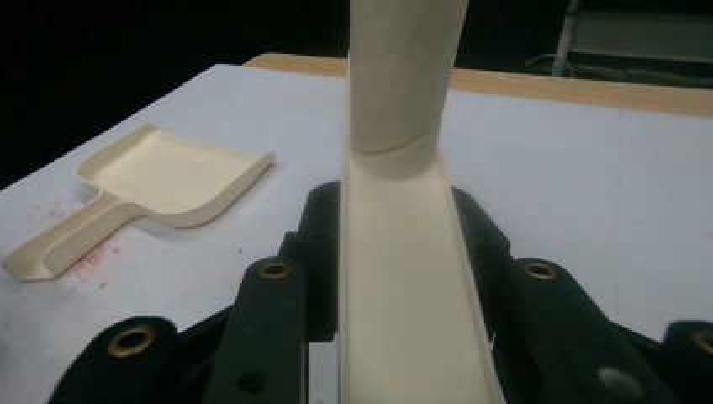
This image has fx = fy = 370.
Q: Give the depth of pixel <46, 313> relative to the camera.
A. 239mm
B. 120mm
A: A
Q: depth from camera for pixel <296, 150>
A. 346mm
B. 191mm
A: A
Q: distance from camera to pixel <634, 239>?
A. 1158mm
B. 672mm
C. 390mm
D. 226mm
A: D
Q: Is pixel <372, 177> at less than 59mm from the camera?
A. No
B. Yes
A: A
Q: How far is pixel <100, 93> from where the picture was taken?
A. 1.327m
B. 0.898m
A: B
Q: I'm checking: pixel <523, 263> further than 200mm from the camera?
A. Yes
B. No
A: B
